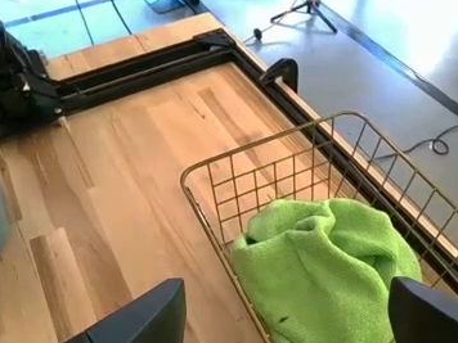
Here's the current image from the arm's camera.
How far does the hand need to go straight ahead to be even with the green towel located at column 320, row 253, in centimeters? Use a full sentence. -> Only counting the approach direction, the green towel located at column 320, row 253 is forward of the fingertip plane by 23.5 cm.
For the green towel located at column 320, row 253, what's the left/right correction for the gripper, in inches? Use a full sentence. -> Taken left-right from the claw, the green towel located at column 320, row 253 is located 1.8 in to the right.
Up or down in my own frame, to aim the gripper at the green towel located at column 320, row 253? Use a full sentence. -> For pointing at the green towel located at column 320, row 253, the required vertical shift in the end effector's frame is down.
